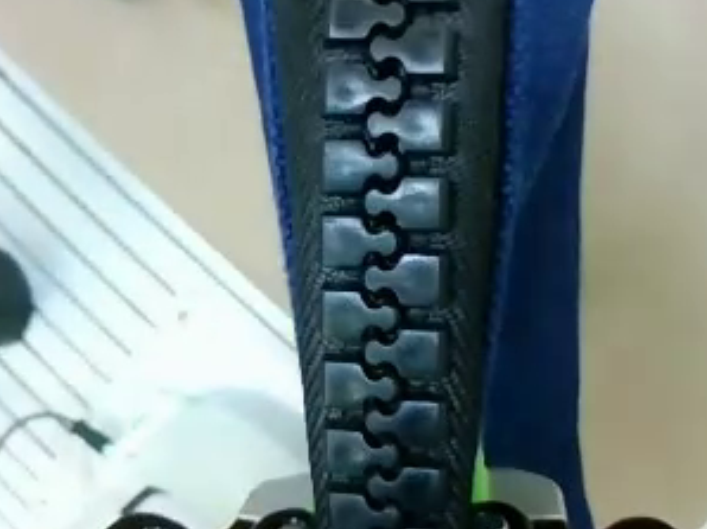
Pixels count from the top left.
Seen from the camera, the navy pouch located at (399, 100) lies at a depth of 8.6 cm.
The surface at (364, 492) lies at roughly 9.6 cm from the camera.
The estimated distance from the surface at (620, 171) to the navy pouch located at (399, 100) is 29.0 cm.
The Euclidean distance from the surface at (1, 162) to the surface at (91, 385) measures 17.8 cm.
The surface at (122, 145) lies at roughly 41.3 cm from the camera.
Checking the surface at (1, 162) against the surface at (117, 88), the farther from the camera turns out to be the surface at (1, 162).
